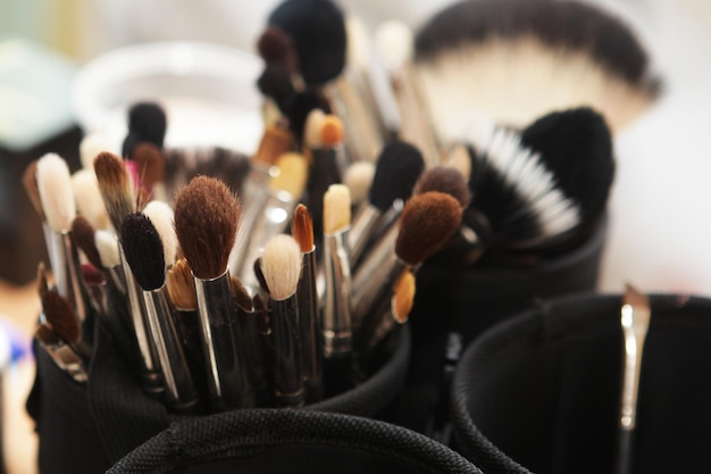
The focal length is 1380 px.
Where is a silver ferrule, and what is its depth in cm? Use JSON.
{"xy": [141, 332], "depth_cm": 43.0}
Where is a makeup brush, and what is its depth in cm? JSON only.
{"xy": [212, 283], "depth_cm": 40.3}
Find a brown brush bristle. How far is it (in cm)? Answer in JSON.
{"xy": [207, 225], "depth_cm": 38.7}
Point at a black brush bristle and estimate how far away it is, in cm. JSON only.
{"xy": [576, 155], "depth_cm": 47.0}
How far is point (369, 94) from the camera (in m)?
0.548
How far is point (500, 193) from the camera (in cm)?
49.5
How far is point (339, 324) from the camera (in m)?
0.451
